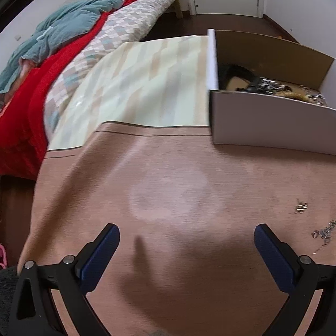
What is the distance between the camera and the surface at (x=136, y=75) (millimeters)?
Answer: 219
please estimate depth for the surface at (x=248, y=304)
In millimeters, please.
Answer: 92
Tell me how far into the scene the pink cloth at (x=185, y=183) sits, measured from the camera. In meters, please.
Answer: 0.148
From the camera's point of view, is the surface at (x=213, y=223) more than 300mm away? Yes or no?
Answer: no
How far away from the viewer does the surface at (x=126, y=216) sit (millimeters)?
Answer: 148
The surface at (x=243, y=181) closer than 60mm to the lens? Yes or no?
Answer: no
